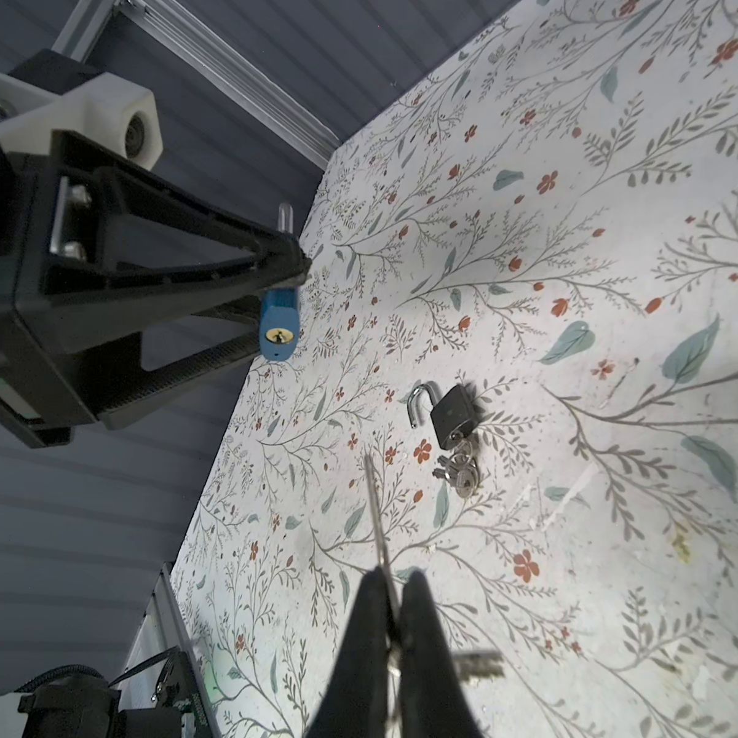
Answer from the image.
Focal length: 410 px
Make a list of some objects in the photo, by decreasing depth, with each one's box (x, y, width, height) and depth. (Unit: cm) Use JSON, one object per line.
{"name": "black padlock", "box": [430, 384, 48, 66], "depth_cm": 26.6}
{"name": "silver key", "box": [452, 461, 27, 38], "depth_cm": 25.2}

